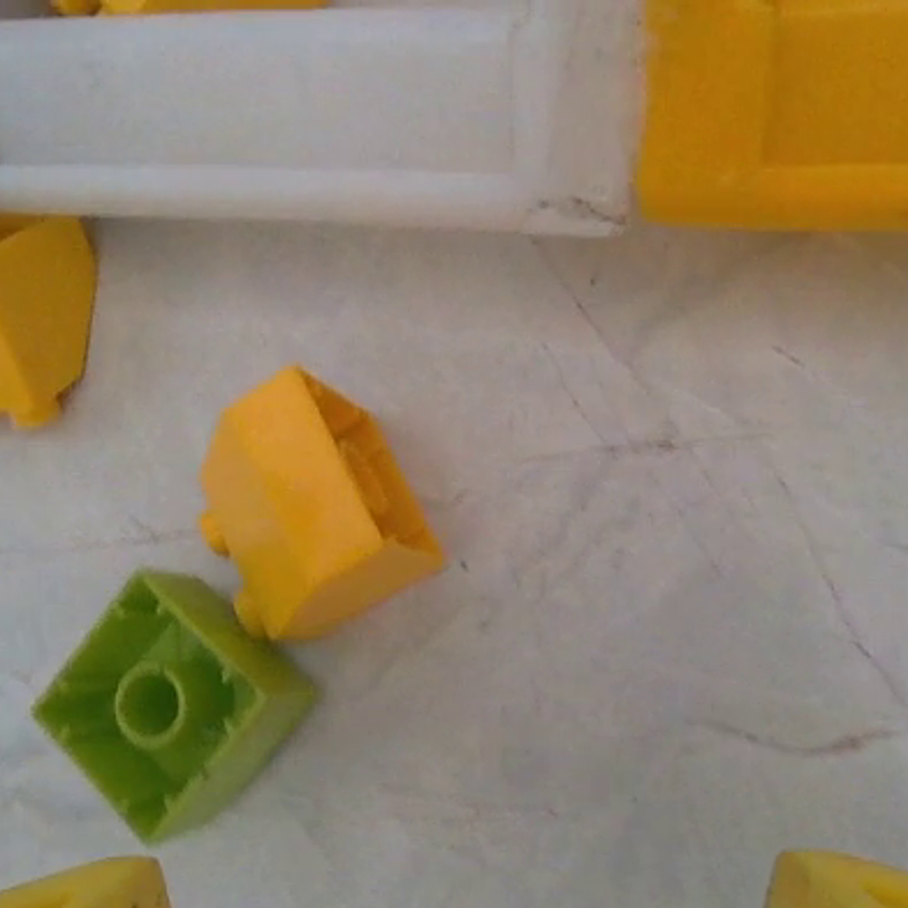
> If the arm picks up the yellow lego near (313,515) and sets it down on the lime green lego near (170,705), is its sideways motion in the image rightward?
No.
> If a sheet slid horizontally across the camera's lens and covered the lime green lego near (170,705) before the yellow lego near (313,515), which side did it come in from, left or right?
Left.
